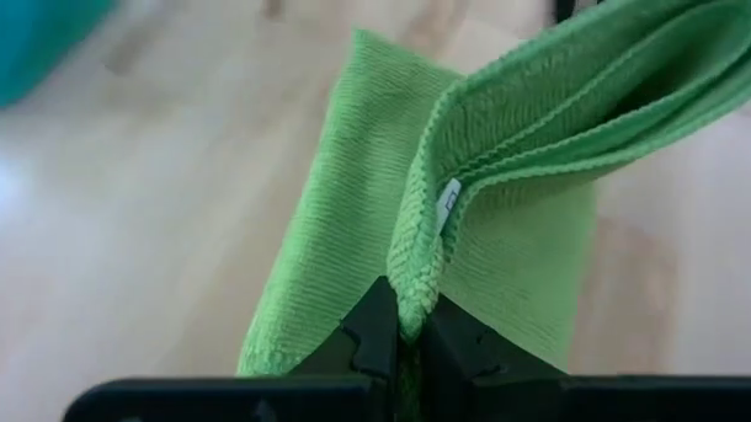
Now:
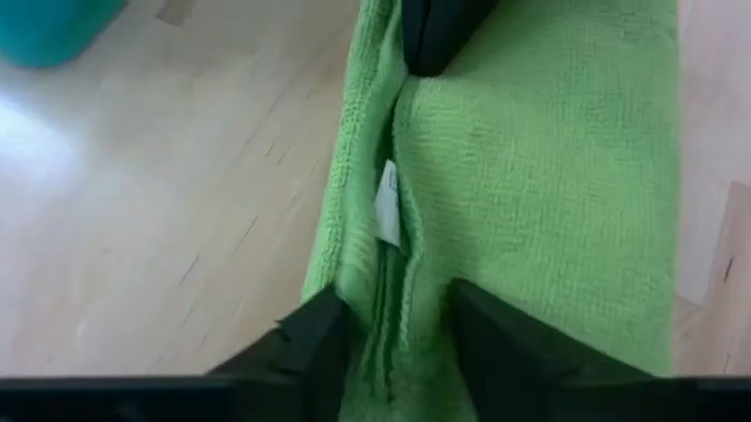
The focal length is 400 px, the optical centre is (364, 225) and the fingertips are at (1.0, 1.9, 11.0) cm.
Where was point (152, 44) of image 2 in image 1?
[98, 90]
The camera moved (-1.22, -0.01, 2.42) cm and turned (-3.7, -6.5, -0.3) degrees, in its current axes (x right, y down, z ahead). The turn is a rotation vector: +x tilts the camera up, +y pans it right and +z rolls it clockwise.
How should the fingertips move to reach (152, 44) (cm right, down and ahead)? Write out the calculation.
Same point in image 1: (98, 90)
Lens distortion: small
Without the rotation = (98, 90) rotated by (3.7, 6.5, 0.3) degrees = (155, 69)
Parallax in y = 69 - 44 = 25 px
Pixels from centre = 69 - 225 = -156 px
Depth = (focal length * move down - pixels from centre * move ahead) / parallax = (400 * (-0.01) - (-156) * 2.42) / 25 = (-4 - (-377.52)) / 25 = 373.52 / 25 = 14.9 cm
Right of the camera ≈ -8.0 cm
Down from the camera ≈ -6.9 cm
Offset = (right, down, depth) - fingertips = (-8.0, -6.9, 14.9) - (1.0, 1.9, 11.0) = (-9.0, -8.8, 3.9) cm
Would the fingertips close on that exact spot? no
